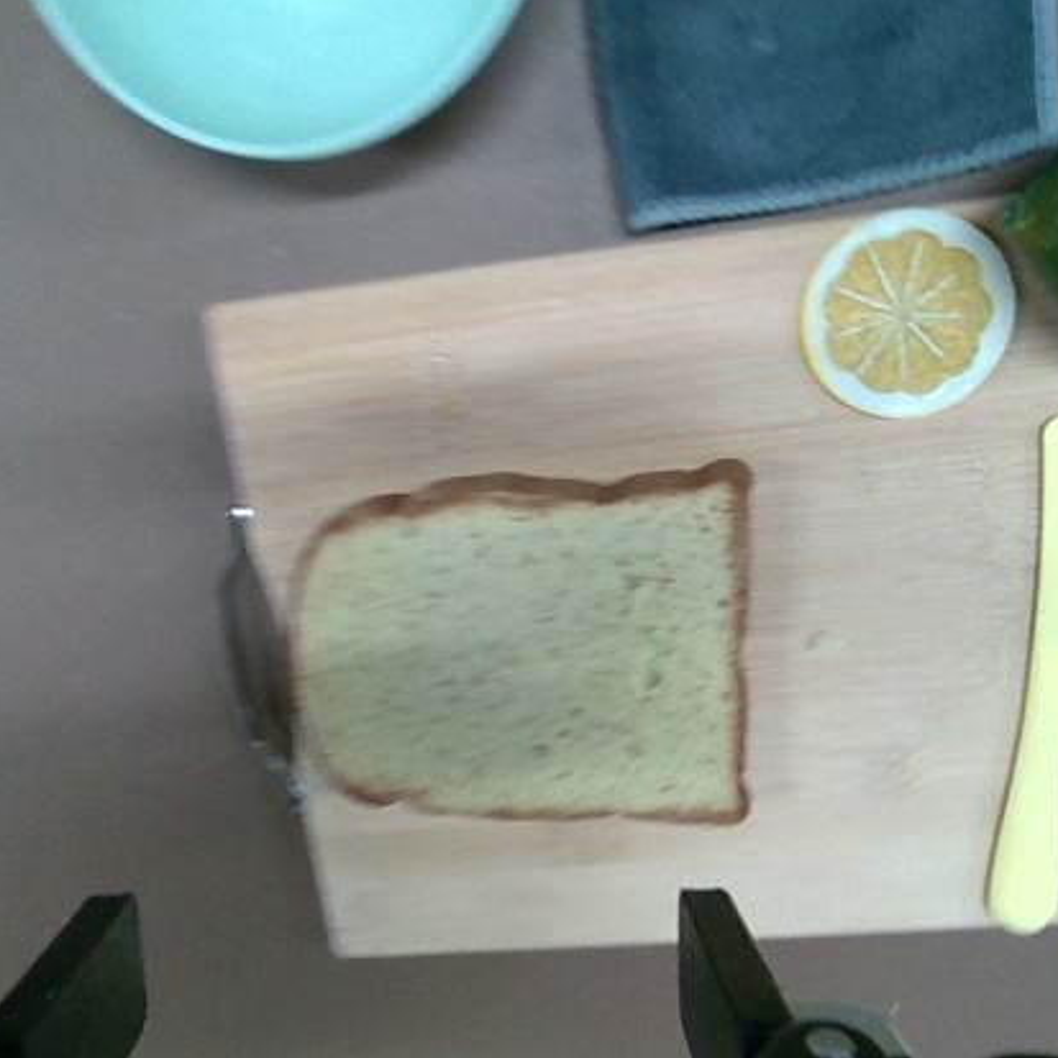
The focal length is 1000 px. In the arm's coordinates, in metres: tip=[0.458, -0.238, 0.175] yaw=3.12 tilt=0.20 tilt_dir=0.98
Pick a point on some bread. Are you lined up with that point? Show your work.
Bread: at (513, 644)
Where the gripper would land: (490, 608)
Error right in the picture: about 0.007 m
Error up in the picture: about -0.012 m
Picture right, in the arm's axes = (cos(yaw), sin(yaw)) = (cos(3.12), sin(3.12)) = (-1.000, 0.022)
Picture up, in the arm's axes = (-sin(yaw), cos(yaw)) = (-0.022, -1.000)
Move = error right * picture right + error up * picture up = 0.007 * (-1.000, 0.022) + (-0.012) * (-0.022, -1.000) = (-0.007, 0.012) m
Target = tip + move = (0.458, -0.238) + (-0.007, 0.012) = (0.451, -0.226) m
Distance to move = sqrt((-0.007)^2 + 0.012^2) = 0.014 m
Lined up (within 0.02 m)? 0.014 < 0.02, so yes
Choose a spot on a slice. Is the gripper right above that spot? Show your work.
Slice: at (908, 306)
Where the gripper would land: (490, 608)
Error right in the picture: about 0.118 m
Error up in the picture: about 0.091 m
Picture right, in the arm's axes = (cos(yaw), sin(yaw)) = (cos(3.12), sin(3.12)) = (-1.000, 0.022)
Picture up, in the arm's axes = (-sin(yaw), cos(yaw)) = (-0.022, -1.000)
Move = error right * picture right + error up * picture up = 0.118 * (-1.000, 0.022) + 0.091 * (-0.022, -1.000) = (-0.120, -0.088) m
Target = tip + move = (0.458, -0.238) + (-0.120, -0.088) = (0.338, -0.326) m
Distance to move = sqrt((-0.120)^2 + (-0.088)^2) = 0.149 m
Lined up (within 0.02 m)? 0.149 >= 0.02, so no
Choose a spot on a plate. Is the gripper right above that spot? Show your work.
Plate: at (270, 47)
Where the gripper would land: (490, 608)
Error right in the picture: about -0.063 m
Error up in the picture: about 0.163 m
Picture right, in the arm's axes = (cos(yaw), sin(yaw)) = (cos(3.12), sin(3.12)) = (-1.000, 0.022)
Picture up, in the arm's axes = (-sin(yaw), cos(yaw)) = (-0.022, -1.000)
Move = error right * picture right + error up * picture up = -0.063 * (-1.000, 0.022) + 0.163 * (-0.022, -1.000) = (0.059, -0.164) m
Target = tip + move = (0.458, -0.238) + (0.059, -0.164) = (0.517, -0.402) m
Distance to move = sqrt(0.059^2 + (-0.164)^2) = 0.174 m
Lined up (within 0.02 m)? 0.174 >= 0.02, so no
